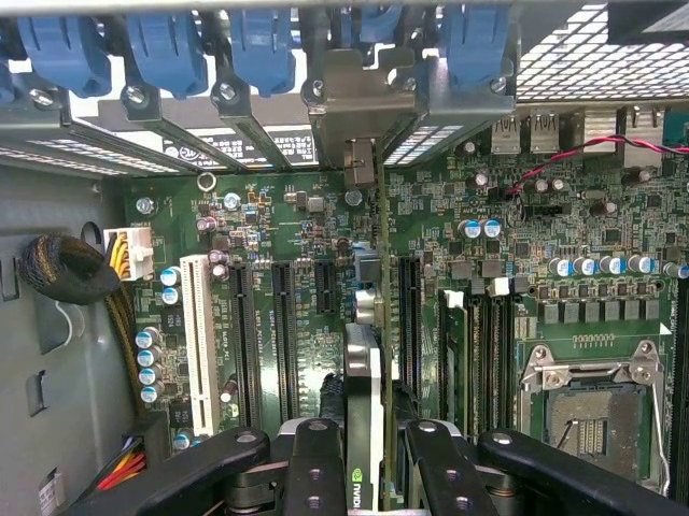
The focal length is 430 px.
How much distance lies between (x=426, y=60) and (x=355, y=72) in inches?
0.63

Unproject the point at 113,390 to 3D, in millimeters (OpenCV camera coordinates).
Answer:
(-109, 61, 198)

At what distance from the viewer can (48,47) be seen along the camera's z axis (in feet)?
0.26

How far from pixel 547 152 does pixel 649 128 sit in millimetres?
40

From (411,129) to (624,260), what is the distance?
15.7 centimetres

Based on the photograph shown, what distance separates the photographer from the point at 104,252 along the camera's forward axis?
0.19m

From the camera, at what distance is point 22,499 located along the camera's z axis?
0.14 meters

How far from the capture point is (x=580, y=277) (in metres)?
0.21

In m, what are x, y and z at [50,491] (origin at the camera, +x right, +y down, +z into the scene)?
(-0.109, 0.085, 0.155)

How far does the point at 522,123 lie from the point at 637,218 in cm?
8.1

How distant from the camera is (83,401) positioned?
177 mm

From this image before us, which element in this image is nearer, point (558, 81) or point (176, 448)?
point (558, 81)

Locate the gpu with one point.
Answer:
(363, 367)

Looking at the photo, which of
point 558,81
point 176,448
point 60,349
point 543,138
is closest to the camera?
point 558,81

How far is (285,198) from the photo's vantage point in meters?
0.20

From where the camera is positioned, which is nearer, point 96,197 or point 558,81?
point 558,81

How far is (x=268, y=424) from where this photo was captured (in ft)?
0.70

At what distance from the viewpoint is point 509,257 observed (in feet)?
0.69
